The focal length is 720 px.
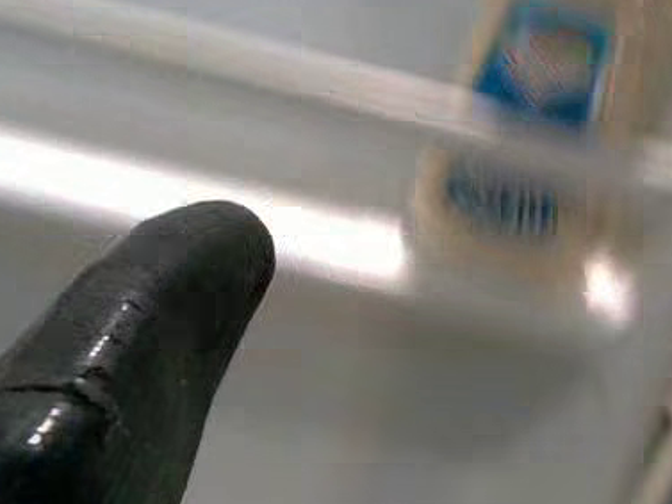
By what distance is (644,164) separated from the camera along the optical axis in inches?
6.84

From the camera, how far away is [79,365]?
0.07 meters

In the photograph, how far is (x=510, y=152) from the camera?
0.18 meters

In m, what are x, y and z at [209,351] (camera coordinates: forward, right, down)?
(0.087, -0.015, 0.011)

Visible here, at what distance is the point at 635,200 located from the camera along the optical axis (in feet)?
0.58

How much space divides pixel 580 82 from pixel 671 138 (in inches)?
1.16

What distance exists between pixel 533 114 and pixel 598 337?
6.6cm

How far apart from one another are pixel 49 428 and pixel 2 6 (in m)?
0.16

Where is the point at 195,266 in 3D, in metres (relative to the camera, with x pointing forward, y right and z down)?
(0.083, -0.016, 0.001)

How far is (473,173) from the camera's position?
7.25 inches

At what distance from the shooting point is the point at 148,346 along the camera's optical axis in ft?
0.23

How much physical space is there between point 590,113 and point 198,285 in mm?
124

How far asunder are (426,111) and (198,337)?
11.4 centimetres

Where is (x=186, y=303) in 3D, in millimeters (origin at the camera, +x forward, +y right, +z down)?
(80, -16, 5)

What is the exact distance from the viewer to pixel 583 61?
0.17m

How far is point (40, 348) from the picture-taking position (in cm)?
6.7

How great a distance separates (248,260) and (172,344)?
2.3 centimetres

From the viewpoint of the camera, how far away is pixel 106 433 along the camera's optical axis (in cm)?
6.4
